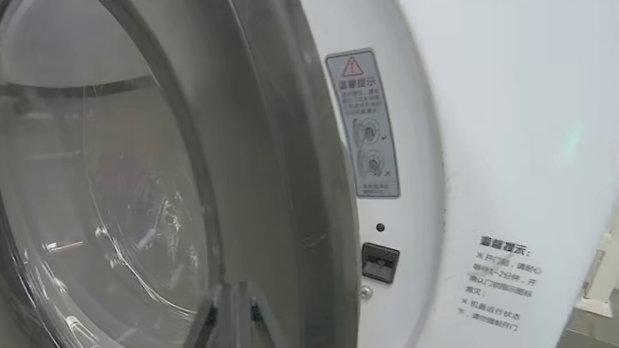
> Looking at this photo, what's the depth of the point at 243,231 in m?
0.159 meters
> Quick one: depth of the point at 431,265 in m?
0.267 meters
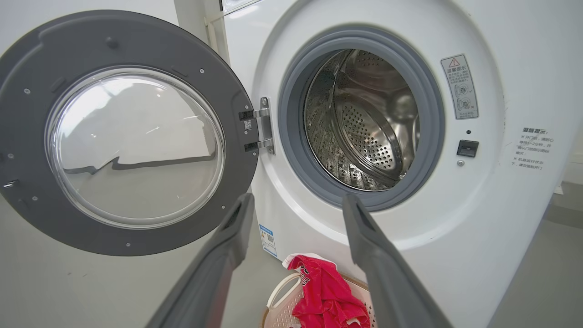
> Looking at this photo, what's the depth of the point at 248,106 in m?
0.501 meters
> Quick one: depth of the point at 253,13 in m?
0.449 meters
